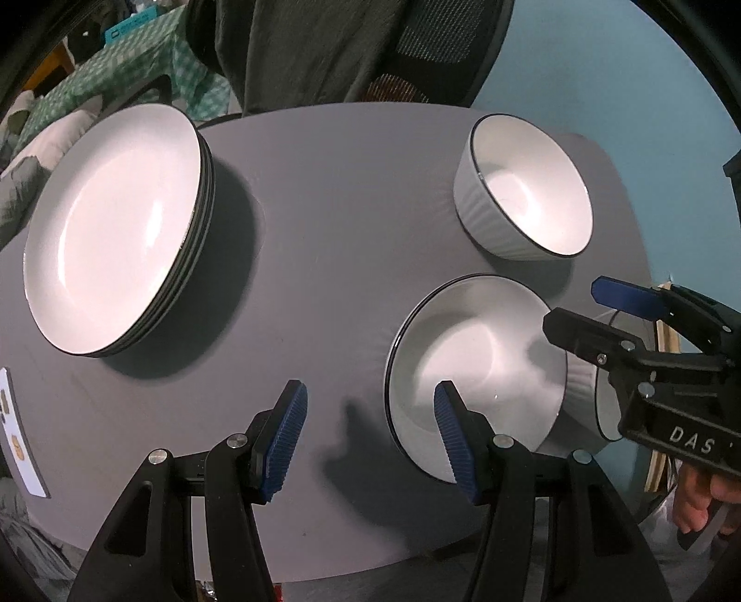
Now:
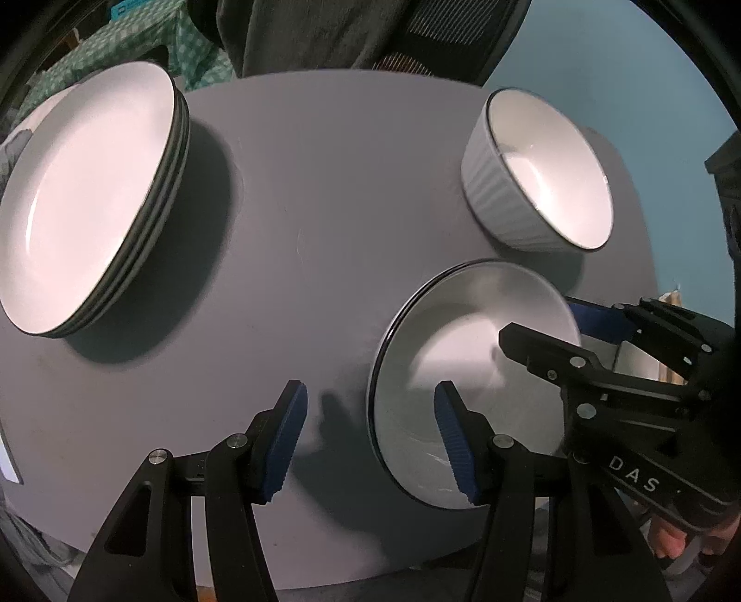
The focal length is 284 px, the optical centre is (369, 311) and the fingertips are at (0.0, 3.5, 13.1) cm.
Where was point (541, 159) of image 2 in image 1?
[528, 174]
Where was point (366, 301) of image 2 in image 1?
[376, 313]
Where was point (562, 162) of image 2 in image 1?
[548, 176]
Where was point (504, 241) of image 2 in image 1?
[495, 253]
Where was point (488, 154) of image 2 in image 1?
[473, 185]
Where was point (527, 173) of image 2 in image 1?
[514, 189]
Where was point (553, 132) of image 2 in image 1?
[538, 149]
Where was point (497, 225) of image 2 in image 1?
[486, 240]
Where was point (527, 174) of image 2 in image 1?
[514, 190]
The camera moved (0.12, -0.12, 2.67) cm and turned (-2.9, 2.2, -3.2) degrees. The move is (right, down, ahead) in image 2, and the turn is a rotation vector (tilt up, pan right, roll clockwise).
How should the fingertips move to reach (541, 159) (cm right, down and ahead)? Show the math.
Match in image 1: (528, 174)
Lens distortion: too large to triangulate
Estimated depth ≈ 16.0 cm
Right of the camera ≈ 12.8 cm
Down from the camera ≈ -11.4 cm
Offset = (right, down, depth) - fingertips = (12.8, -11.4, 16.0) - (0.0, 3.5, 13.1) = (12.8, -14.9, 2.9) cm
Between the fingers? no
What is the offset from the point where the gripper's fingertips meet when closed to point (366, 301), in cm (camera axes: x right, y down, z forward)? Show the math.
Match in image 1: (376, 313)
Lens distortion: small
With the camera's turn undone = (376, 313) rotated by (2.9, -2.2, 3.2) degrees = (365, 299)
Shift in y = 299 - 301 = -2 px, too small to triangulate
Estimated depth ≈ 16.7 cm
Right of the camera = (x - centre x) × depth / focal length = (366 - 369) × 16.7 / 284 = -0.2 cm
Down from the camera = (y - centre y) × depth / focal length = (301 - 311) × 16.7 / 284 = -0.6 cm
Offset = (right, down, depth) - fingertips = (-0.2, -0.6, 16.7) - (0.0, 3.5, 13.1) = (-0.2, -4.1, 3.6) cm
Between the fingers? no
